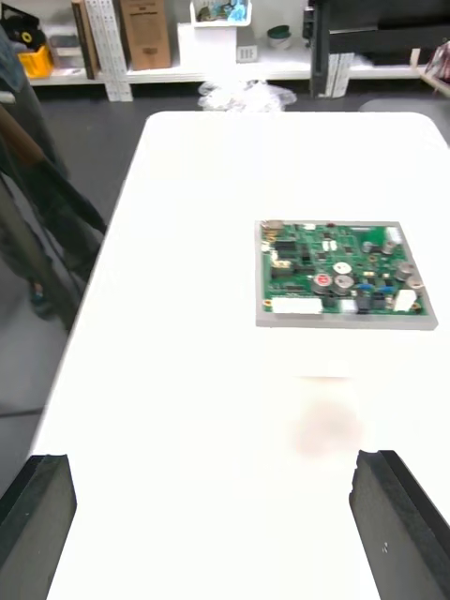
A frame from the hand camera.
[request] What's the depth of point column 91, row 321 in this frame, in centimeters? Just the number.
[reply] 58.5
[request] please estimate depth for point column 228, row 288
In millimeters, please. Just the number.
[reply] 622
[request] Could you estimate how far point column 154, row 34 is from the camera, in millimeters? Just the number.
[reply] 2184
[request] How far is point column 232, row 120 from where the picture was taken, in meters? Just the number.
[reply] 0.974
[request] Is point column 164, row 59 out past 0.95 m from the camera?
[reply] Yes
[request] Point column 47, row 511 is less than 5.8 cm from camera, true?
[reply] No
